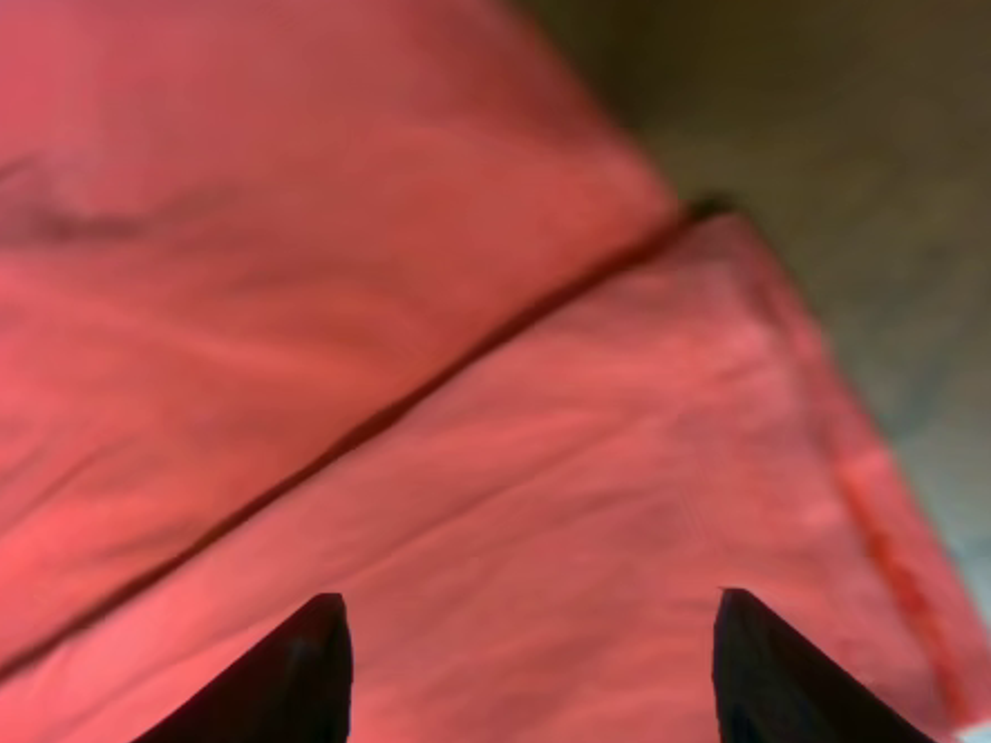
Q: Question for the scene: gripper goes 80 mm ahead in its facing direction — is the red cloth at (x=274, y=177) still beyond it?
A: Yes.
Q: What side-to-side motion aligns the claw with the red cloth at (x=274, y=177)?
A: Estimate: 78 mm to the left.
